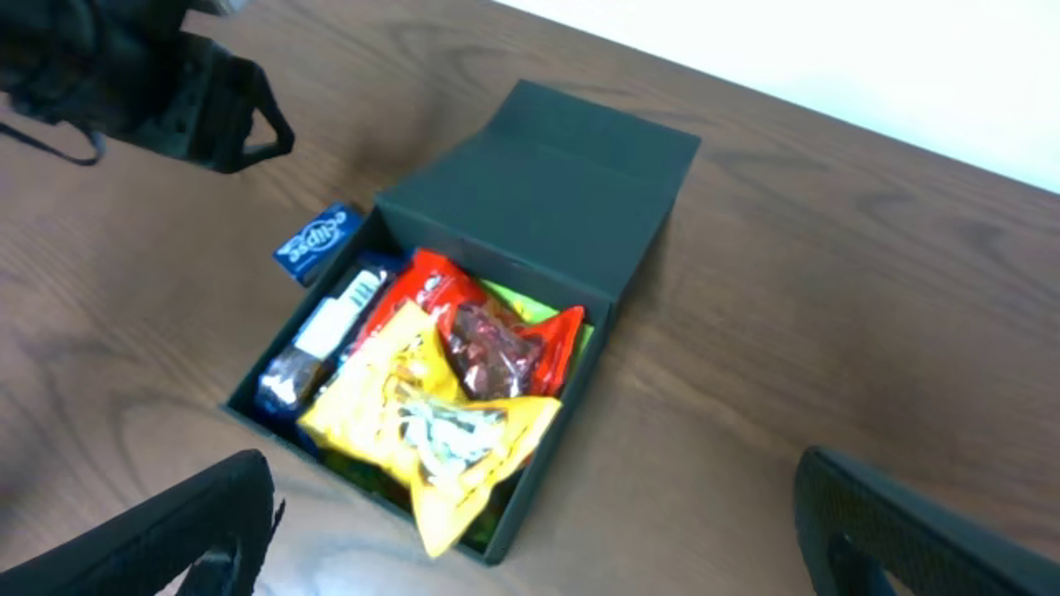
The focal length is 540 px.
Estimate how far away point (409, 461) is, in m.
0.34
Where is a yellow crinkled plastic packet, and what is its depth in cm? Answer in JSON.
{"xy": [395, 416], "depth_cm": 34.3}
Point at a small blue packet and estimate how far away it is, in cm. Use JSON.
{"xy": [303, 254], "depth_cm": 45.9}
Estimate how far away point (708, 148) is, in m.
0.52
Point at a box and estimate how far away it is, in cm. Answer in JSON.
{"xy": [542, 204], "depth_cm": 45.1}
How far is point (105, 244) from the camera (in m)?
0.50
